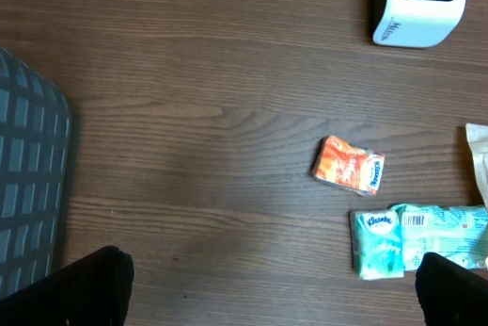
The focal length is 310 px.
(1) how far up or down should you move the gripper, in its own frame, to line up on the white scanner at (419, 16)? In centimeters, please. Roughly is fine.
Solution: Go 6 centimeters up.
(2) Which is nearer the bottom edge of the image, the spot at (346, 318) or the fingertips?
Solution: The spot at (346, 318) is nearer the bottom of the image than the fingertips.
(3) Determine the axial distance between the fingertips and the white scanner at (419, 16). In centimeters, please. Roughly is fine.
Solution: Approximately 30 centimeters.
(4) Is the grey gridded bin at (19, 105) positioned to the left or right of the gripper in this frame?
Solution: For the grey gridded bin at (19, 105), it's left.
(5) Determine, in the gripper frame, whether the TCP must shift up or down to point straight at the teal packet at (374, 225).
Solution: You'd move down.
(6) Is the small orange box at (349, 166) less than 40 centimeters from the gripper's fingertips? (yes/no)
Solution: Yes.
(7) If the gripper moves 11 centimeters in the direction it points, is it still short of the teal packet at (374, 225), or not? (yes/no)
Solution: Yes.
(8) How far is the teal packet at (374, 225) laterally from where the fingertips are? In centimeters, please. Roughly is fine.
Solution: For the teal packet at (374, 225): 12 centimeters right.
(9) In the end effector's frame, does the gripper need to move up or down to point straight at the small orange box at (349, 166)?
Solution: You'd move down.
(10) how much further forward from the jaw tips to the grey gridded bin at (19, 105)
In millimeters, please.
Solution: About 161 millimeters along the axis.
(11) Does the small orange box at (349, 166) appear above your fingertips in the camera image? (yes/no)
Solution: Yes.
